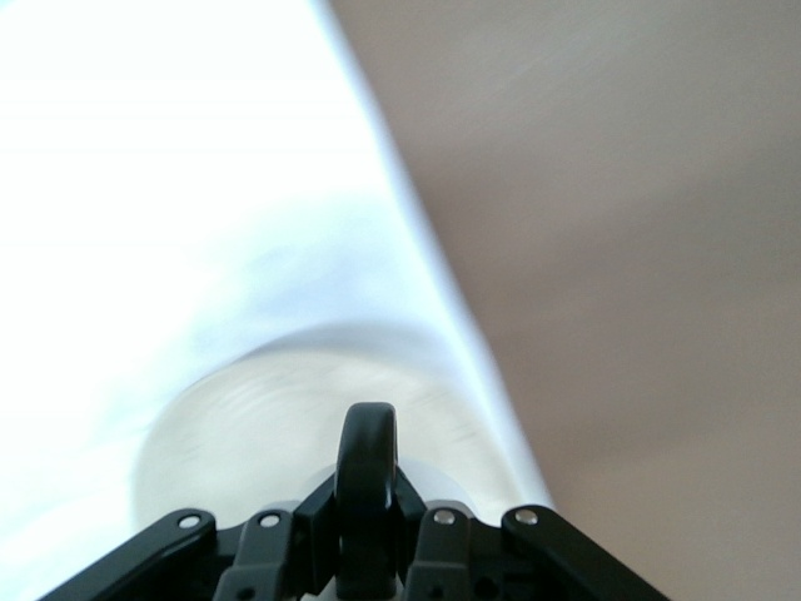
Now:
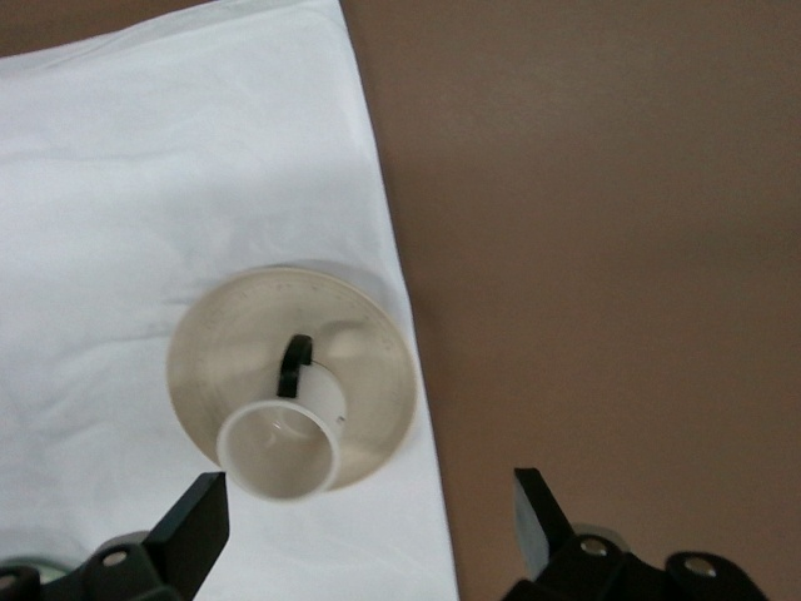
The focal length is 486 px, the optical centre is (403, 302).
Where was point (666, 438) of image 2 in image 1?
out of view
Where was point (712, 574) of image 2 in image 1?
on the gripper
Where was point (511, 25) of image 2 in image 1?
out of view
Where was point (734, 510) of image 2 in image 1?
out of view
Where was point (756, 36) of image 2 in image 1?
out of view
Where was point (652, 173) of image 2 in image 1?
out of view
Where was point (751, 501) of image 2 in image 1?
out of view
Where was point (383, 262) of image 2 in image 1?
[422, 309]
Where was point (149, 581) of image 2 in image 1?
on the gripper
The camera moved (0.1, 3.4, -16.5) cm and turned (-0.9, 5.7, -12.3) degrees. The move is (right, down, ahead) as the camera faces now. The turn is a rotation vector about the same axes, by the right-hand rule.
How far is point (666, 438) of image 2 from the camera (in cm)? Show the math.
Same point in image 1: out of view, so can't triangulate
Depth by eye ≈ 47.7 cm
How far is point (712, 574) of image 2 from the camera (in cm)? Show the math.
Same point in image 1: it moves with the camera, so can't triangulate
Depth by eye ≈ 9.2 cm
